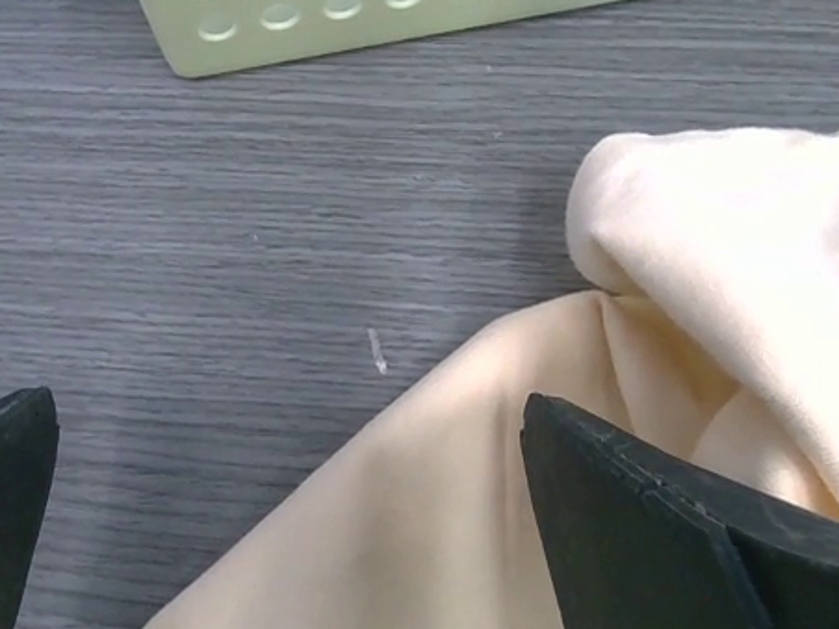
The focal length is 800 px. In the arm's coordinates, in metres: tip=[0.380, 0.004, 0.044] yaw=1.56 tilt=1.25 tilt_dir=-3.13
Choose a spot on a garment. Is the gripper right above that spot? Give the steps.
Garment: at (825, 333)
Going straight down, the gripper lands at: (297, 449)
Gap right in the picture ≈ 0.080 m
Gap up in the picture ≈ 0.001 m
Picture right, in the arm's axes = (cos(yaw), sin(yaw)) = (cos(1.56), sin(1.56)) = (0.011, 1.000)
Picture up, in the arm's axes = (-sin(yaw), cos(yaw)) = (-1.000, 0.011)
Move = gap right × picture right + gap up × picture up = 0.080 × (0.011, 1.000) + 0.001 × (-1.000, 0.011) = (0.000, 0.080) m
Target = tip + move = (0.380, 0.004) + (0.000, 0.080) = (0.380, 0.084) m
Distance to move = √(0.000² + 0.080²) = 0.080 m
Lined up (within 0.02 m)? 0.080 ≥ 0.02, so no
